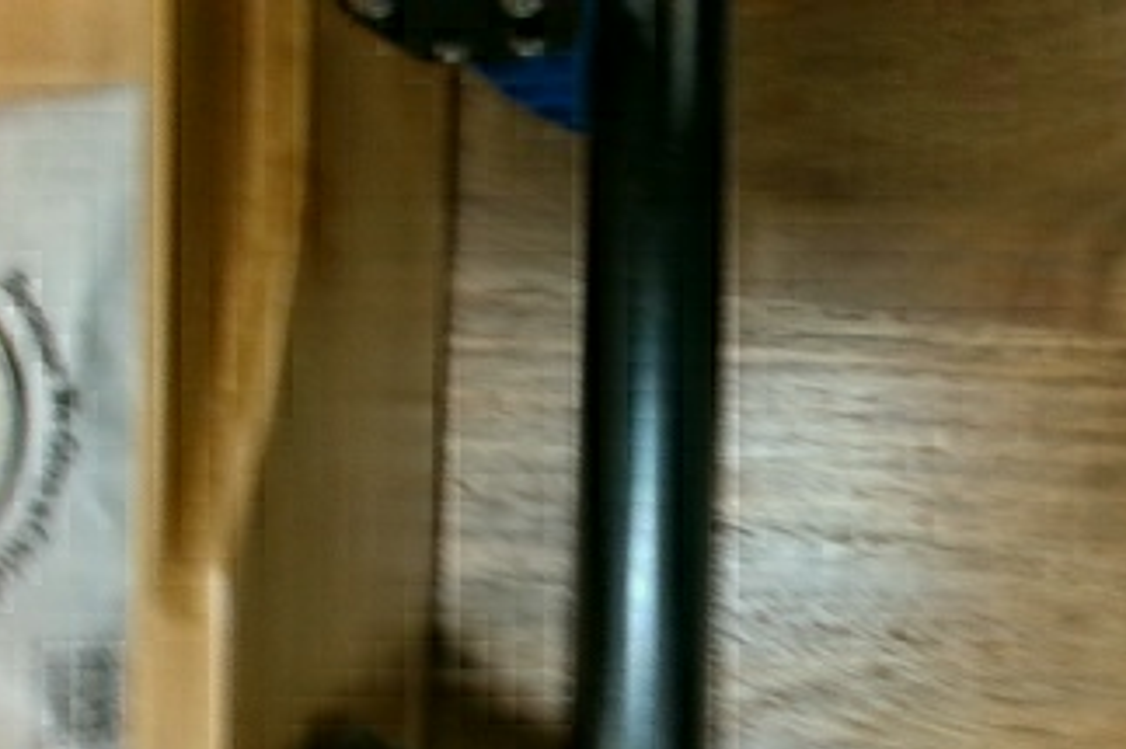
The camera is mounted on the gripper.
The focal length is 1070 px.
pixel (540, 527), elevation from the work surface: 0.0 centimeters
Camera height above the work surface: 22.1 centimeters
